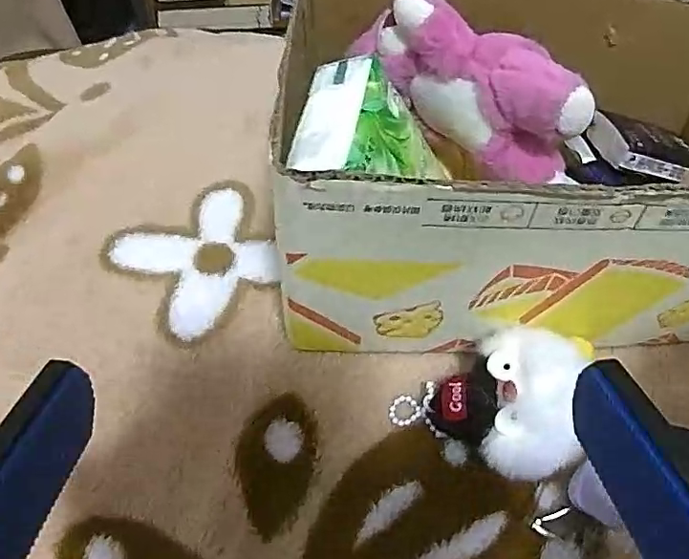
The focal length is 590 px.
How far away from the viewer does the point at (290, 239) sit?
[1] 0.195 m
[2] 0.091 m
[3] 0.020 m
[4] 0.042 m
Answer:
1
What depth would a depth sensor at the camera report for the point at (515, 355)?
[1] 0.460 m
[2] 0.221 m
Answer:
2
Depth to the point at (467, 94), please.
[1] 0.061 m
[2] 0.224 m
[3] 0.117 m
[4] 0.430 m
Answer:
2
